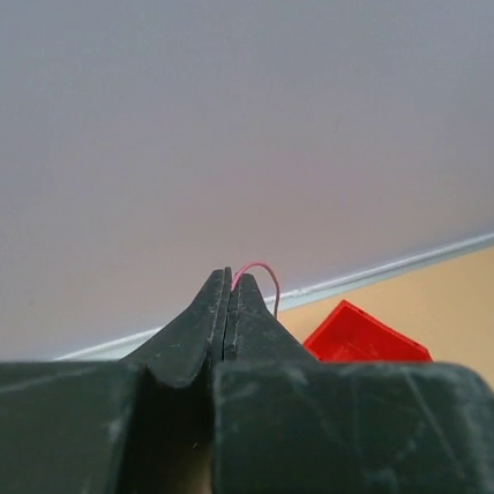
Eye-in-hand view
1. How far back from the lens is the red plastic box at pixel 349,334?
Maybe 71 cm.
